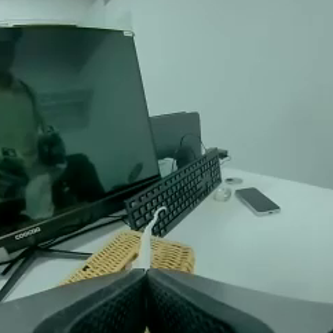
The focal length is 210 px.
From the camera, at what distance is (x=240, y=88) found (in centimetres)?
139.8

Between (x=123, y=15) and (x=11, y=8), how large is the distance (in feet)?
4.661

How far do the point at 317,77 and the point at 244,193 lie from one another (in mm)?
953

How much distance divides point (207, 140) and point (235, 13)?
99.2 cm

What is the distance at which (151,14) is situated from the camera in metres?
1.794

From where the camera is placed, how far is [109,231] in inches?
19.00

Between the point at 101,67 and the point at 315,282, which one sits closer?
the point at 315,282

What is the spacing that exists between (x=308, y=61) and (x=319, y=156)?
55.4 centimetres

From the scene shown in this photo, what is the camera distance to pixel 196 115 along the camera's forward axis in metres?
0.700

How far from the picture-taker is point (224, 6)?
1.284 meters

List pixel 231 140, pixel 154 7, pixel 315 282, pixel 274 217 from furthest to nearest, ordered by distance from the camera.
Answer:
pixel 154 7
pixel 231 140
pixel 274 217
pixel 315 282

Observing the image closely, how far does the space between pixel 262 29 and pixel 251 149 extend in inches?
31.83

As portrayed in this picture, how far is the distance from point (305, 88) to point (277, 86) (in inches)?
7.10

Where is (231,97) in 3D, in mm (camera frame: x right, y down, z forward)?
(480, -502, 1459)

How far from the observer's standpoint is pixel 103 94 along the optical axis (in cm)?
38.2

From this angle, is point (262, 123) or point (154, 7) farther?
point (154, 7)

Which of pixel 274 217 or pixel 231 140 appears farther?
pixel 231 140

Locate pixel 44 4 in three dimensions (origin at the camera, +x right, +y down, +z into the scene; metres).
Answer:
(-1.524, -2.146, 2.019)

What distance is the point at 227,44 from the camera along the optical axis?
1.368 metres

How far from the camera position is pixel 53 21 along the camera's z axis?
2156 mm

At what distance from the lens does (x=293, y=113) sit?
1.180 meters

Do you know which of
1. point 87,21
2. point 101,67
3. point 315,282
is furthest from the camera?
point 87,21

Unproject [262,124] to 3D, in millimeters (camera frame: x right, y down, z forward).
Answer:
(647, -281, 1348)
